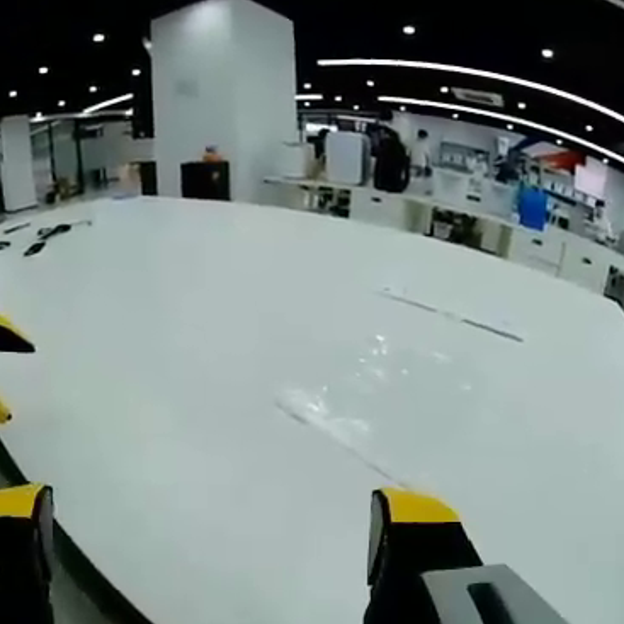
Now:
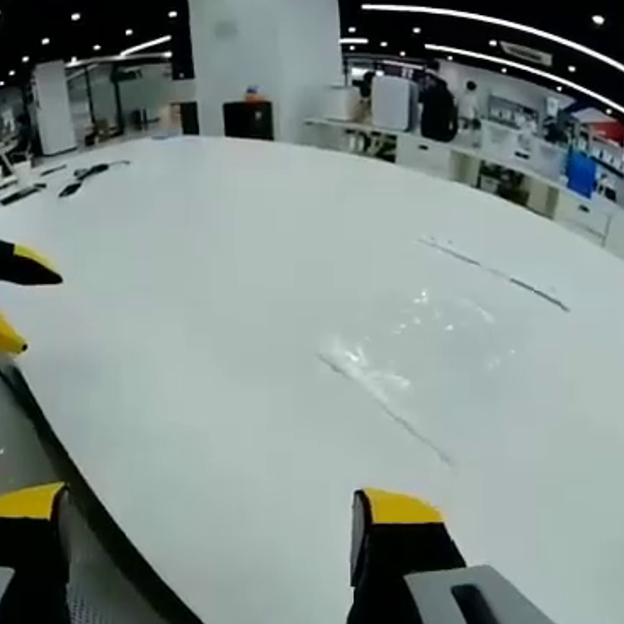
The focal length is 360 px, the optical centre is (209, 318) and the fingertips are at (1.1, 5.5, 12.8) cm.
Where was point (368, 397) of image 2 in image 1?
[332, 443]
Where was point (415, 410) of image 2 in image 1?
[378, 450]
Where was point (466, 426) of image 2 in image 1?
[430, 459]
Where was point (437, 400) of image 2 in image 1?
[401, 439]
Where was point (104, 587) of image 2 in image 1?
[82, 623]
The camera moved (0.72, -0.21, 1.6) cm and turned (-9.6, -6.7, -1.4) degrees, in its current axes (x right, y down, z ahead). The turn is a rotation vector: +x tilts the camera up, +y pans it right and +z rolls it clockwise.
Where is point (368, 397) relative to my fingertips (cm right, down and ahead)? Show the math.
Same point in image 1: (332, 443)
Lens distortion: too large to triangulate
Estimated depth ≈ 27.1 cm
Right of the camera ≈ 13.1 cm
Down from the camera ≈ 6.5 cm
From the fingertips = (right, down, depth) - fingertips = (13.1, 6.5, 27.1) - (1.1, 5.5, 12.8) = (12.0, 1.0, 14.3) cm
Would closing now pinch that exact spot? no
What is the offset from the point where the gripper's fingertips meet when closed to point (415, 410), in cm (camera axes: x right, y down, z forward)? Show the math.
Same point in image 1: (378, 450)
Lens distortion: too large to triangulate
Estimated depth ≈ 25.2 cm
Right of the camera ≈ 16.8 cm
Down from the camera ≈ 7.5 cm
From the fingertips = (right, down, depth) - fingertips = (16.8, 7.5, 25.2) - (1.1, 5.5, 12.8) = (15.7, 2.0, 12.4) cm
Would closing now pinch that exact spot? no
